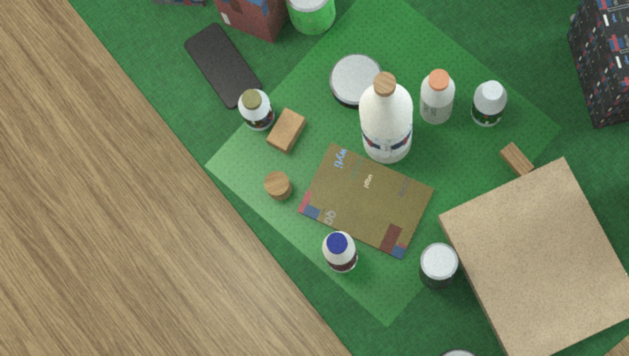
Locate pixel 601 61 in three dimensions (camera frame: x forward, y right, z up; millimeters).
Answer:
(1558, 410, 167)

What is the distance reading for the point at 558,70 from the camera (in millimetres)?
1724

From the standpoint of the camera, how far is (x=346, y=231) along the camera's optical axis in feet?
5.524

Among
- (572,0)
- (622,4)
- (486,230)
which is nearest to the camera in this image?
(622,4)

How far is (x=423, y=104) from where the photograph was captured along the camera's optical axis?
165.2 centimetres

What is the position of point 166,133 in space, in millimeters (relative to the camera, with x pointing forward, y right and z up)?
(2471, -335, 100)

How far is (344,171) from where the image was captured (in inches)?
67.11

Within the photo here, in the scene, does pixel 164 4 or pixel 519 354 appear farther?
pixel 164 4

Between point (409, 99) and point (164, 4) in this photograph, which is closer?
point (409, 99)

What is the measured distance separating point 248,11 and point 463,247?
48.2cm

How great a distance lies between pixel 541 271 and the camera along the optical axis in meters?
1.620

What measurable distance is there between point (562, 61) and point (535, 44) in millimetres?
51

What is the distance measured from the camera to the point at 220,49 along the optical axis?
176.7 cm

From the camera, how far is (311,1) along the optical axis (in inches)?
65.51

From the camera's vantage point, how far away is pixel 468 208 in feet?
5.409

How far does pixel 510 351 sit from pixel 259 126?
51.6cm

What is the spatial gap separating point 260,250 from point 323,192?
72.1cm

